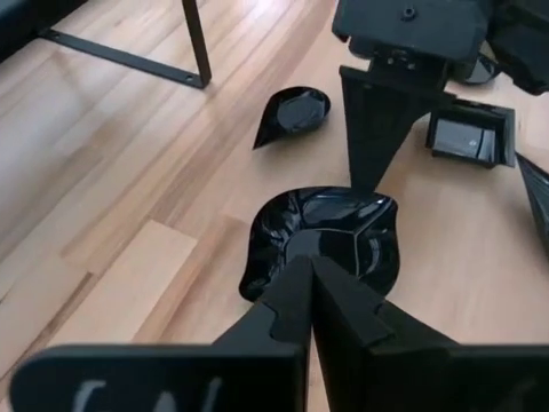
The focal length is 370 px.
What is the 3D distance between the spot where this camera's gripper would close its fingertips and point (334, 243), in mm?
113

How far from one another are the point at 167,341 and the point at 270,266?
7.5 cm

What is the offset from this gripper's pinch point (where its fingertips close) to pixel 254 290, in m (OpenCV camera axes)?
(-0.023, 0.029, 0.106)

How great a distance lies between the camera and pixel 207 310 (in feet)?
0.738

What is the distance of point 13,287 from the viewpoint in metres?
0.238

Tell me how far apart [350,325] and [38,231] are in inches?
10.50

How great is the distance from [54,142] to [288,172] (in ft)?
0.649

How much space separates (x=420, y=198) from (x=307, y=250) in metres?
0.102

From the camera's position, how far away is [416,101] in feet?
0.629

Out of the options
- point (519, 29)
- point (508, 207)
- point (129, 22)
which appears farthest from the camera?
point (129, 22)

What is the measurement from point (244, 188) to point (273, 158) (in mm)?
36

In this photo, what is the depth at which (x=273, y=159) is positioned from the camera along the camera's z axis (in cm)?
28.9

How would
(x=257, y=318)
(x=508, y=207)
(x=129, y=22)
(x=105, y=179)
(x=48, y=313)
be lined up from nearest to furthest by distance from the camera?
(x=257, y=318) < (x=48, y=313) < (x=508, y=207) < (x=105, y=179) < (x=129, y=22)

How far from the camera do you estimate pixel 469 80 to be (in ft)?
1.062

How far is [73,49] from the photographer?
1.249 feet

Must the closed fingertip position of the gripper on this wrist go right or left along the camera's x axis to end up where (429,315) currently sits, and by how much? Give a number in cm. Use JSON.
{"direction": "right", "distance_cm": 8.1}

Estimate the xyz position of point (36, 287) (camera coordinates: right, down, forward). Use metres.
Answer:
(-0.154, 0.053, 0.238)

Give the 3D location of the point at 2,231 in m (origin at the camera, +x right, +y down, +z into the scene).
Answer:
(-0.193, 0.018, 0.262)

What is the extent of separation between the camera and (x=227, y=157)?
29.2cm

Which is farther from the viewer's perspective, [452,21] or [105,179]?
[105,179]

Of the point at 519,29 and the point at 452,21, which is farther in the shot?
the point at 519,29

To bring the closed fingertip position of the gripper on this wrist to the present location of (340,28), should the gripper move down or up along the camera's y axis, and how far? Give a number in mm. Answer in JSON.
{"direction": "up", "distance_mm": 94}

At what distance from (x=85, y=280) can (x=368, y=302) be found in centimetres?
22.0

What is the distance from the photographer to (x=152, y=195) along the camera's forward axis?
0.900 ft

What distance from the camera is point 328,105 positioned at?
0.309 metres

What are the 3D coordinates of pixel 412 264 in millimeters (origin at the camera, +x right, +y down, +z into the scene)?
(88, 38, 236)
